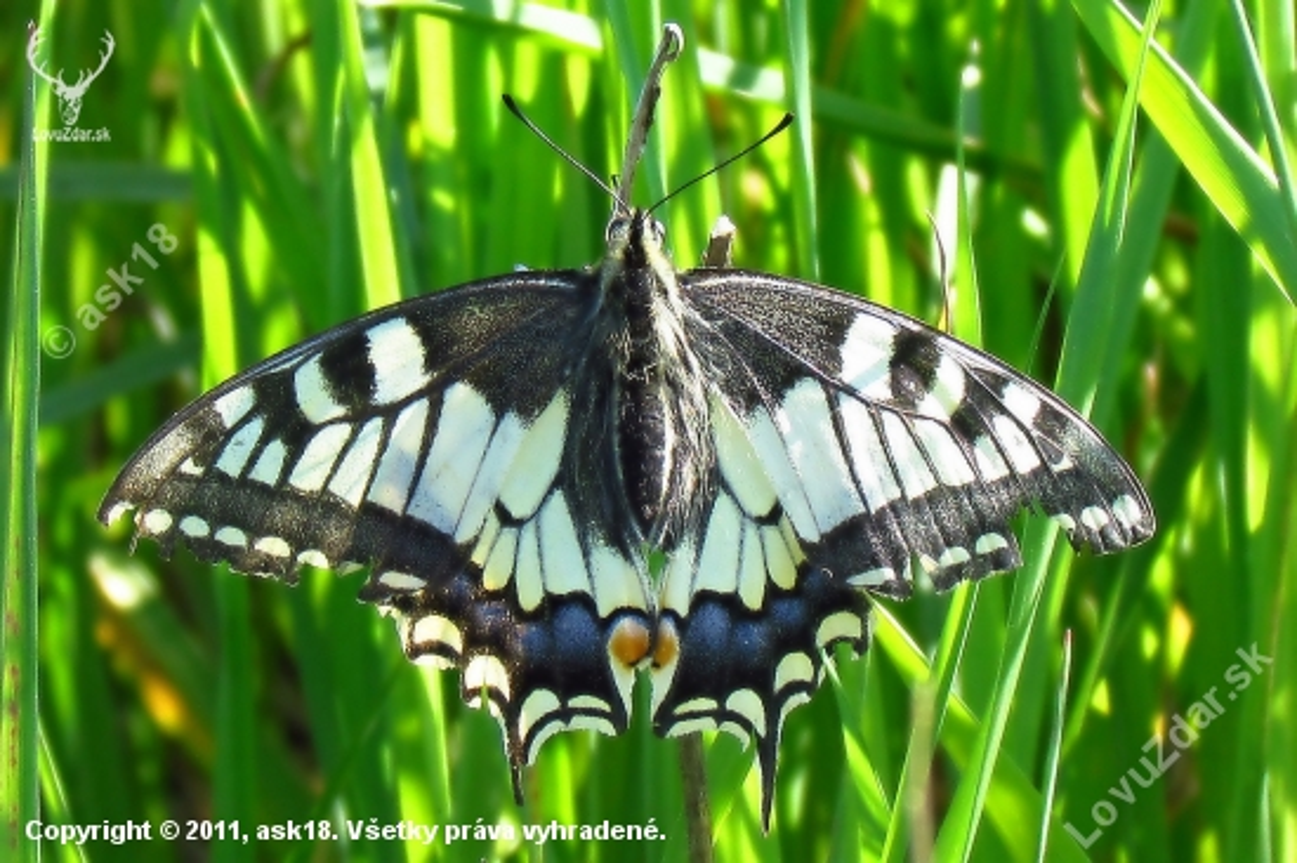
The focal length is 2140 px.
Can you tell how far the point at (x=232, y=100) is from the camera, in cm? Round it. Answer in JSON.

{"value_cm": 16}

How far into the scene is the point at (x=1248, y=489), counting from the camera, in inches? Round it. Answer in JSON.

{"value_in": 6}

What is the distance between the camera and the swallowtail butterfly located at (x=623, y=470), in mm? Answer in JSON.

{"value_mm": 156}

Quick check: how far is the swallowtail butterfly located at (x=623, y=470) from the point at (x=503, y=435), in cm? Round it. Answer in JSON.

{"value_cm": 1}

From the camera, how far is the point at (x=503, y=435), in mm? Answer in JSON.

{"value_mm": 156}

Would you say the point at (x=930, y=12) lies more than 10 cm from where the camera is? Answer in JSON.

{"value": true}

